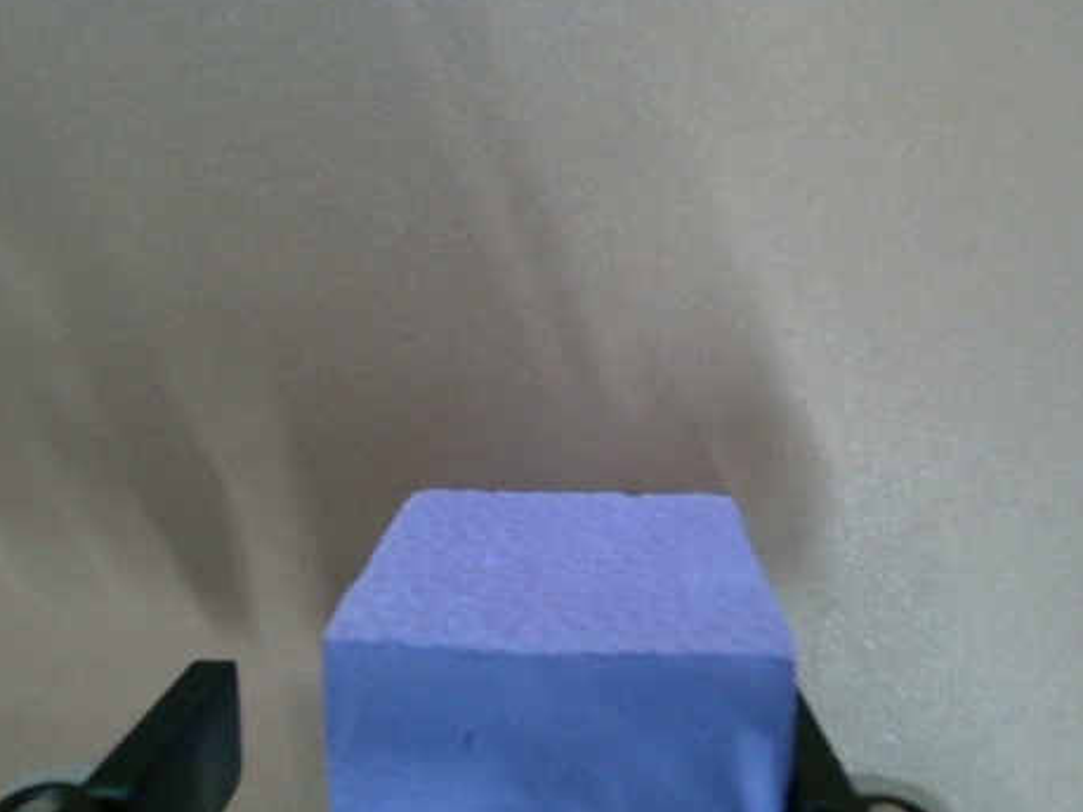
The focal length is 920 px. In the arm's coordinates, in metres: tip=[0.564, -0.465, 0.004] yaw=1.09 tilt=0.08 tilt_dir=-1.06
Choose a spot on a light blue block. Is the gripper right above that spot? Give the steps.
Light blue block: at (560, 666)
Spot straight below the gripper: (498, 692)
Gap right in the picture ≈ 0.015 m
Gap up in the picture ≈ 0.037 m
Picture right, in the arm's axes = (cos(yaw), sin(yaw)) = (cos(1.09), sin(1.09)) = (0.462, 0.887)
Picture up, in the arm's axes = (-sin(yaw), cos(yaw)) = (-0.887, 0.462)
Move = gap right × picture right + gap up × picture up = 0.015 × (0.462, 0.887) + 0.037 × (-0.887, 0.462) = (-0.026, 0.030) m
Target = tip + move = (0.564, -0.465) + (-0.026, 0.030) = (0.538, -0.435) m
Length of the move = √((-0.026)² + 0.030²) = 0.040 m
Lined up (within 0.02 m)? 0.040 ≥ 0.02, so no
